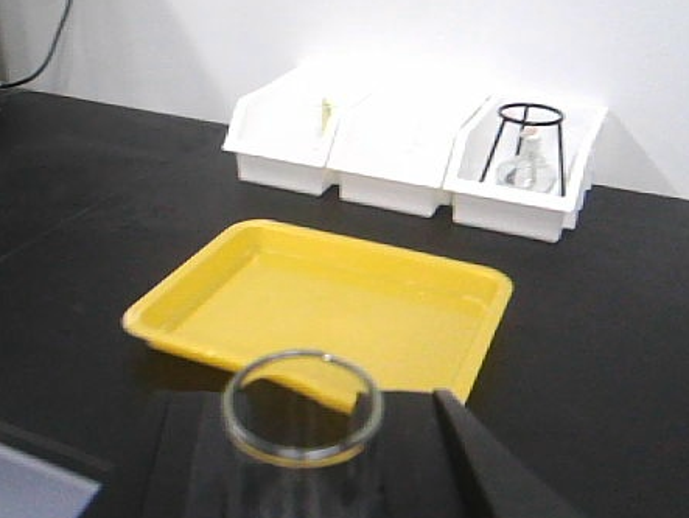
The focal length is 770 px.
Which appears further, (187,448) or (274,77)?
(274,77)

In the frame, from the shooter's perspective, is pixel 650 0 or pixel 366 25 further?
pixel 366 25

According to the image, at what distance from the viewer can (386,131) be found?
1139mm

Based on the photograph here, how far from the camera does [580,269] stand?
35.32 inches

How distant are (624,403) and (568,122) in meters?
0.504

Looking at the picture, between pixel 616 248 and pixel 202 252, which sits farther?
pixel 616 248

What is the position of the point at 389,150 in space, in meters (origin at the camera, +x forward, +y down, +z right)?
(1.156, -0.164, 0.068)

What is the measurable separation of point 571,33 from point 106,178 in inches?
26.56

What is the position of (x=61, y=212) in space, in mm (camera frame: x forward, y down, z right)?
(992, -61, -372)

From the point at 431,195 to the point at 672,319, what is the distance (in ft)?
1.037

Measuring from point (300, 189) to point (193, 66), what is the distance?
38.2 centimetres

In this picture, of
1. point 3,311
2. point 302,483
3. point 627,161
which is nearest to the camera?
point 302,483

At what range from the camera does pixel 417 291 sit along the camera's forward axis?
33.00 inches

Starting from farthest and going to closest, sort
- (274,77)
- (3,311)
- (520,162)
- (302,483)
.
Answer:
(274,77) > (520,162) > (3,311) > (302,483)

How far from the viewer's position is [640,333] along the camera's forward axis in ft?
2.578

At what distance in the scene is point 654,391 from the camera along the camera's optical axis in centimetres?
70.4

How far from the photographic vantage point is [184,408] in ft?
0.355

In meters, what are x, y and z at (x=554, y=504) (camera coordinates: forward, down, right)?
(0.088, 0.027, 0.023)

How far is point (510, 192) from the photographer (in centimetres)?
93.2

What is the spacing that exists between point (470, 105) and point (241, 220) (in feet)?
1.268

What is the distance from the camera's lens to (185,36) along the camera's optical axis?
4.188 feet

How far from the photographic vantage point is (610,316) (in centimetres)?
81.0

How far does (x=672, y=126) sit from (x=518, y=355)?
1.591ft
